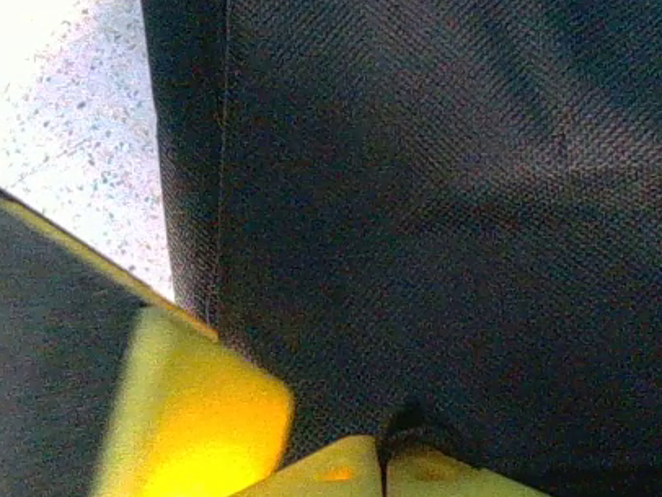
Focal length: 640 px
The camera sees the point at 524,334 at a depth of fourteen centimetres.
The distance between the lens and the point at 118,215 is twenty-six centimetres.
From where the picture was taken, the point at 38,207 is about twenty-eight centimetres away.
